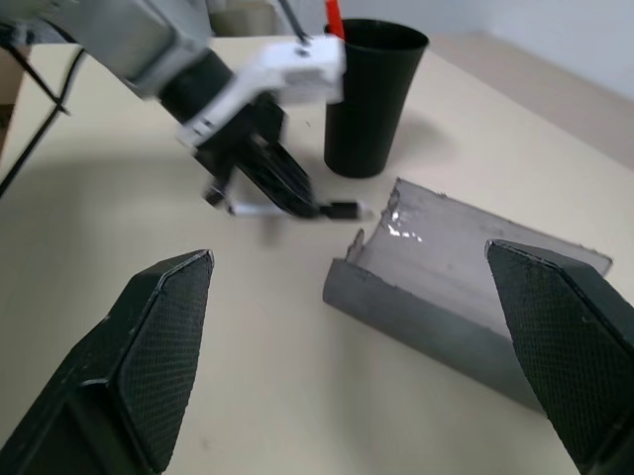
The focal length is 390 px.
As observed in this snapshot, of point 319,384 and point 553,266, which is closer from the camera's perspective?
point 553,266

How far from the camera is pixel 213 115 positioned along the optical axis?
0.22 meters

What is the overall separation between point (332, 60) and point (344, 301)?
0.14m

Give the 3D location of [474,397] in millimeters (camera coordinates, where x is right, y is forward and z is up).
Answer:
(85, 203, -84)

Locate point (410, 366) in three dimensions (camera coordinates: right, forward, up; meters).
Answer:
(0.054, 0.215, -0.072)

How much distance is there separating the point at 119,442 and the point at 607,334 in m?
0.08

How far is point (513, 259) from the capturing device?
8.9 cm

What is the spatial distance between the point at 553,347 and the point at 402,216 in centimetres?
23.7

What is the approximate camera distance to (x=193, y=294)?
0.285ft

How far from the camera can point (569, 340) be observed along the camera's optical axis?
0.226 feet

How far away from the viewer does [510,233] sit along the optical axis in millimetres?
297

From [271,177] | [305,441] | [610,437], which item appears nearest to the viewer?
[610,437]

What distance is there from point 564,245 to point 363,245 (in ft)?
0.49

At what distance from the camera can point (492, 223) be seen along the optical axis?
305 millimetres

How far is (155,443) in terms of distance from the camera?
2.58 inches

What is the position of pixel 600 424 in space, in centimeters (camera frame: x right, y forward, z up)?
(4.6, 6.2, -3.0)

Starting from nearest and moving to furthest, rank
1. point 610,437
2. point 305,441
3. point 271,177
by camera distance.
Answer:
point 610,437, point 305,441, point 271,177

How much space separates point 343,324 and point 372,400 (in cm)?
4.8

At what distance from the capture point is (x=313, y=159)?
368 millimetres

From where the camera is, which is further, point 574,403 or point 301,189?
point 301,189

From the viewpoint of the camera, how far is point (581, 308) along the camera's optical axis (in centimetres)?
6.6

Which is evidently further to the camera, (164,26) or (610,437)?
(164,26)

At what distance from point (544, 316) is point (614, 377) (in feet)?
0.06
